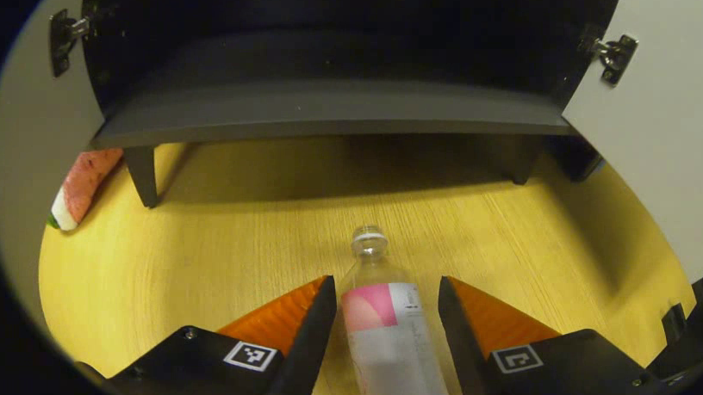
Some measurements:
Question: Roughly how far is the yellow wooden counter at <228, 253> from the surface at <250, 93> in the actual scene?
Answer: 15.6 cm

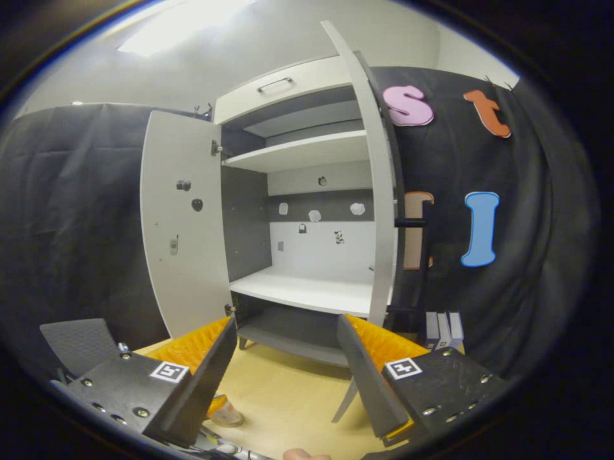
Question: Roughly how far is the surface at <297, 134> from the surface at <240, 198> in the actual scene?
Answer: 33.0 cm

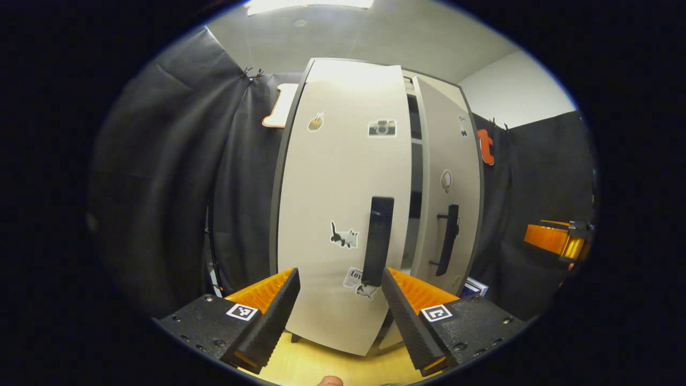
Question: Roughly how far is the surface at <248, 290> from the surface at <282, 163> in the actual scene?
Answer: 29.6 cm

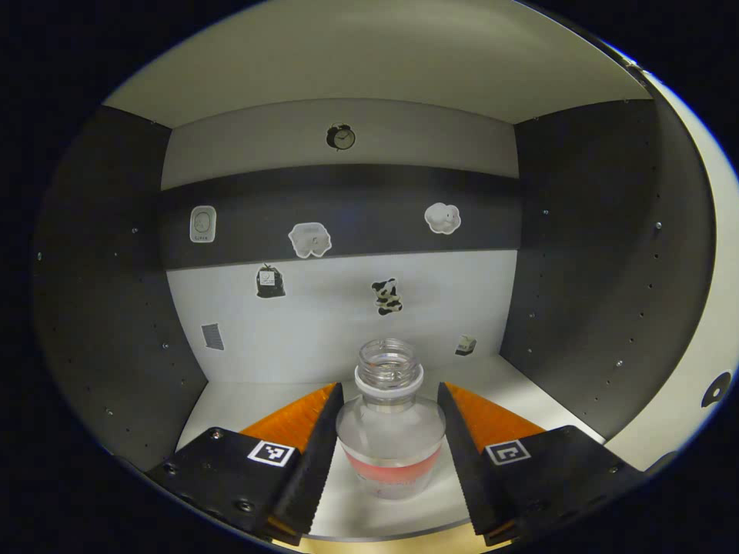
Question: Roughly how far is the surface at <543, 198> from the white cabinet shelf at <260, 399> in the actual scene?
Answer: 49.0 cm

